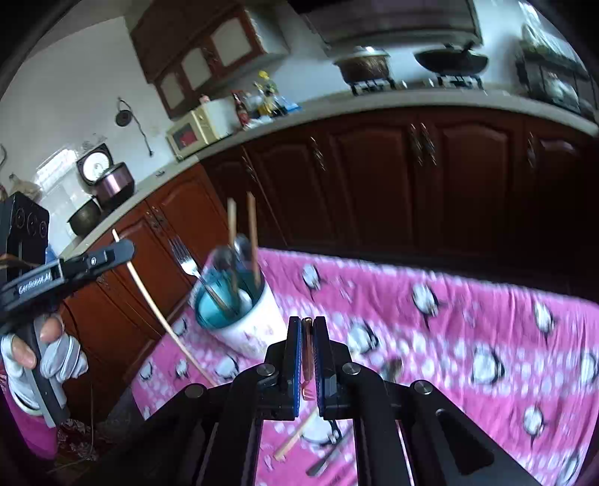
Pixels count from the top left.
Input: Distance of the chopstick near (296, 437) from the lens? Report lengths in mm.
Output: 238 millimetres
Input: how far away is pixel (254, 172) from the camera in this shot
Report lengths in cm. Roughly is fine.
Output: 111 centimetres
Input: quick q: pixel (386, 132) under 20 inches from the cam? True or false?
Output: false
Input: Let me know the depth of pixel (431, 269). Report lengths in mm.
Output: 1001 millimetres
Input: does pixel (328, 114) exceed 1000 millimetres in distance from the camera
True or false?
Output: false
